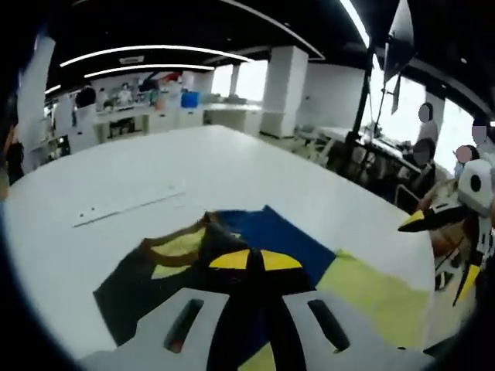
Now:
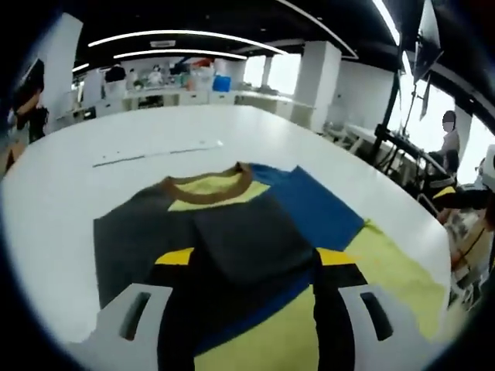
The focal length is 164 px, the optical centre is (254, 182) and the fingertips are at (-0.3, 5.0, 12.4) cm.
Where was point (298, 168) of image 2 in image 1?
[268, 208]
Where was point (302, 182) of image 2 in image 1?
[271, 224]
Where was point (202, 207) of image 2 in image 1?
[181, 270]
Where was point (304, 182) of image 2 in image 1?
[274, 223]
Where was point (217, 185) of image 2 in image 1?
[190, 244]
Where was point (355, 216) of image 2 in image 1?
[326, 251]
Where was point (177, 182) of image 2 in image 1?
[154, 244]
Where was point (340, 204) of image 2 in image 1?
[311, 242]
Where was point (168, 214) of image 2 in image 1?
[153, 282]
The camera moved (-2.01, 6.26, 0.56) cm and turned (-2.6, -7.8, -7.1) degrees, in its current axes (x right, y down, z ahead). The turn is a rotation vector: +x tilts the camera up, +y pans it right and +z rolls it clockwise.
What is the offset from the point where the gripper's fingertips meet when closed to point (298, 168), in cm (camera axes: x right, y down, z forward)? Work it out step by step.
Match in image 1: (268, 208)
Lens distortion: small
Without the rotation = (268, 208) rotated by (2.6, 7.8, 7.1) degrees = (288, 204)
Shift in y = 204 - 168 = 36 px
Pixels from centre = 204 - 182 = 22 px
Depth = (focal length × move down - pixels from centre × move ahead) / shift = (164 × 6.26 - 22 × 0.56) / 36 = (1026.64 - 12.32) / 36 = 1014.32 / 36 = 28.2 cm
Right of the camera ≈ 7.9 cm
Down from the camera ≈ -2.3 cm
From the fingertips = (right, down, depth) - fingertips = (7.9, -2.3, 28.2) - (-0.3, 5.0, 12.4) = (8.2, -7.3, 15.8) cm
Between the fingers? no
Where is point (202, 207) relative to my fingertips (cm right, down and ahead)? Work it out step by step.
Match in image 1: (181, 270)
Lens distortion: too large to triangulate
Depth ≈ 18.0 cm
Right of the camera ≈ -6.0 cm
Down from the camera ≈ 2.9 cm
From the fingertips = (right, down, depth) - fingertips = (-6.0, 2.9, 18.0) - (-0.3, 5.0, 12.4) = (-5.7, -2.1, 5.6) cm
Between the fingers? no
